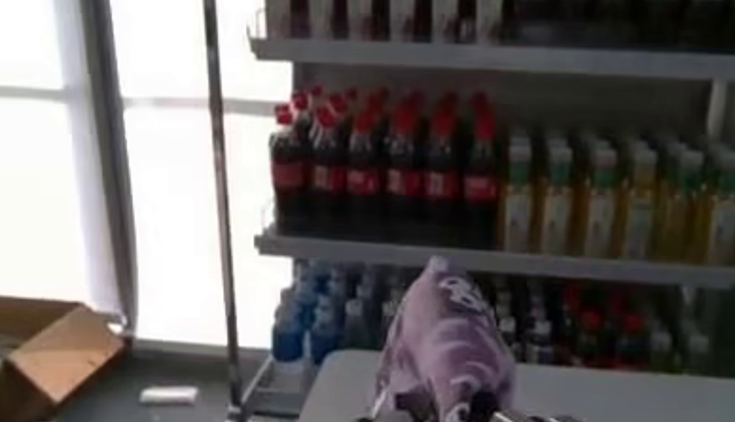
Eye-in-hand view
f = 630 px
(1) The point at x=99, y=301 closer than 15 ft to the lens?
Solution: Yes
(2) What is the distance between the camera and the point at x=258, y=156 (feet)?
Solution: 5.7
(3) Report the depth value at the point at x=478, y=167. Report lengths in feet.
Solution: 3.6
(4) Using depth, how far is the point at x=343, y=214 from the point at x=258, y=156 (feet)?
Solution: 2.0
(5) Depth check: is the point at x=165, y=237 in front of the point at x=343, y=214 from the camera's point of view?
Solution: No
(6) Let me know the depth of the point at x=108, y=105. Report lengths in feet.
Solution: 6.1
